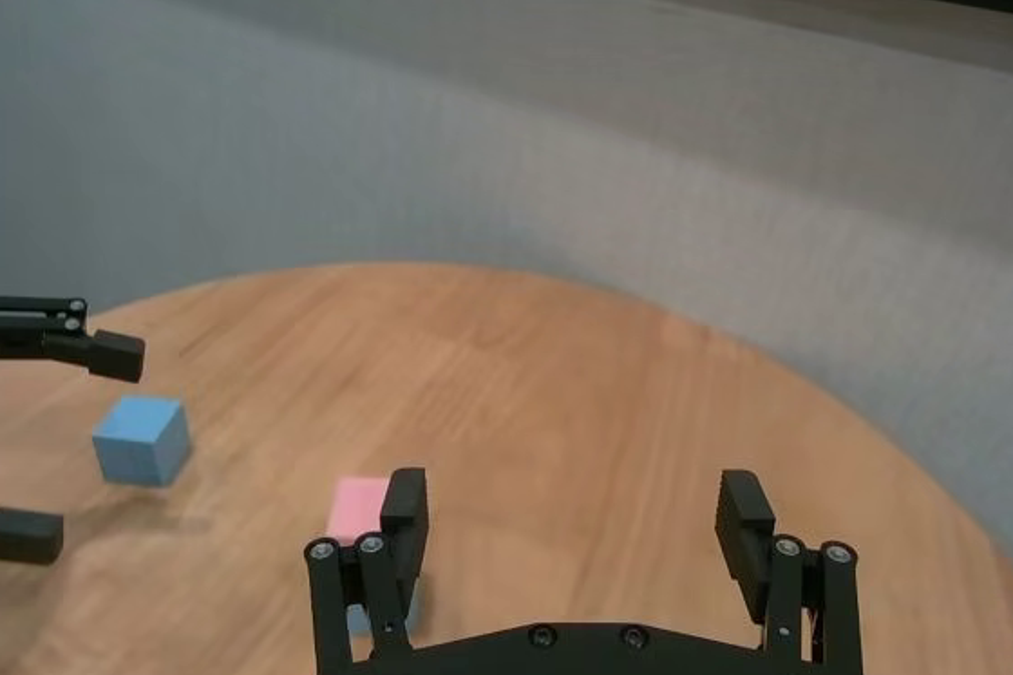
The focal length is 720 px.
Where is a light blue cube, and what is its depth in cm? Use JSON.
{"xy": [142, 437], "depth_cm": 32.9}
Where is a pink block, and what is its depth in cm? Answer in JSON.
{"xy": [355, 513], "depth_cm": 26.7}
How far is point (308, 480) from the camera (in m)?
0.36
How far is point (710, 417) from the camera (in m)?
0.43
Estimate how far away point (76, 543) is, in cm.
31.3
